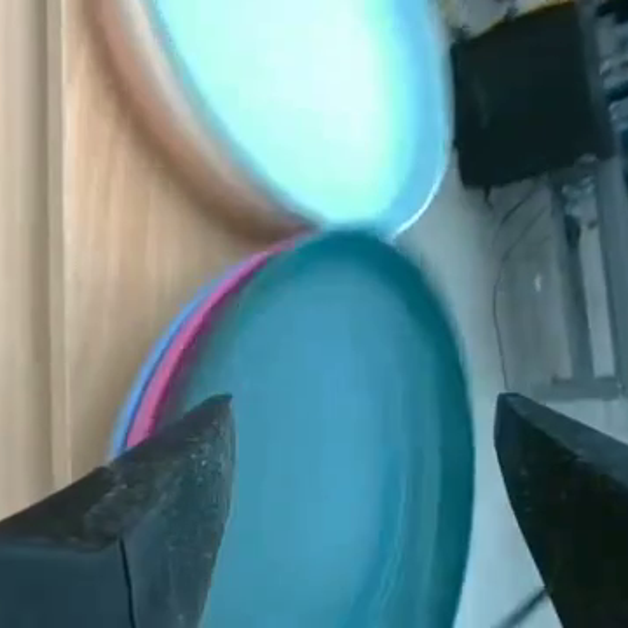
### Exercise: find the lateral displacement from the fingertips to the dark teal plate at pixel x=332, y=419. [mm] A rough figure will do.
left: 6 mm

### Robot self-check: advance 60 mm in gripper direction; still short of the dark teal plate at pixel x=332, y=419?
yes

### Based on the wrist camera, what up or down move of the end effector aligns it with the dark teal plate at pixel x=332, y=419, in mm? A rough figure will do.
down: 61 mm

